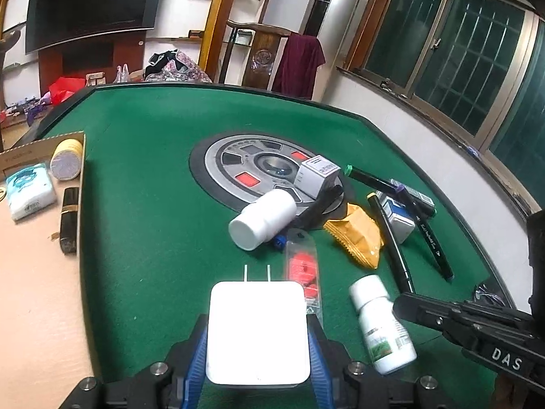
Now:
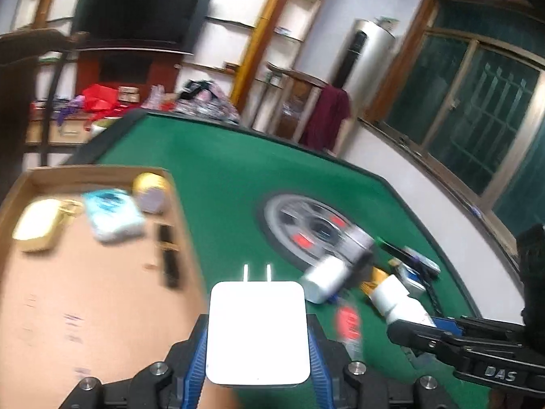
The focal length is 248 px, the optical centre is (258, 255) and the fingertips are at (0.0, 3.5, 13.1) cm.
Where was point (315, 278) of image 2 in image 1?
[245, 217]
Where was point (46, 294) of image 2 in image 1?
out of view
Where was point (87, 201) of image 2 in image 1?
[8, 184]
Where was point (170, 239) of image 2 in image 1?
[74, 201]
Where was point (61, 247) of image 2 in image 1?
out of view
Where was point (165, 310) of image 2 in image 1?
[60, 277]
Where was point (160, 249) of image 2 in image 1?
[61, 213]
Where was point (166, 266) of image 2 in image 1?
[66, 230]
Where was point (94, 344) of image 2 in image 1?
out of view
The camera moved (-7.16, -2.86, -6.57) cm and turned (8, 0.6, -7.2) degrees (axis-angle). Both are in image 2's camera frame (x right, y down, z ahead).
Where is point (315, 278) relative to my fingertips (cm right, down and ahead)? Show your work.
Same point in image 1: (245, 217)
Lens distortion: small
With the camera's turn undone = (245, 217) rotated by (-8, -0.6, 7.2) degrees = (245, 250)
Disparity in x = 245 - 315 = -70 px
Pixels from centre = 245 - 258 = -13 px
Depth = (focal length * move right - pixels from centre * move ahead) / disparity = (248 * (-7.16) - (-13) * (-6.57)) / (-70) = (-1775.68 - 85.41) / (-70) = -1861.09 / (-70) = 26.6 cm
Right of the camera: about 6.3 cm
Down from the camera: about 2.5 cm
Offset = (right, down, depth) - fingertips = (6.3, 2.5, 26.6) - (0.0, 3.5, 13.1) = (6.3, -1.0, 13.5) cm
If I closed now, would that point be between the fingertips? no
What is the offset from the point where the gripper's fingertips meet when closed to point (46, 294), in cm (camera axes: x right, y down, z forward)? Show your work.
Same point in image 1: out of view, so can't triangulate
Estimated depth: about 15.9 cm
Right of the camera: about -18.9 cm
Down from the camera: about 3.5 cm
Offset = (right, down, depth) - fingertips = (-18.9, 3.5, 15.9) - (0.0, 3.5, 13.1) = (-18.9, 0.0, 2.8) cm
If I closed now, would that point be between the fingertips? no
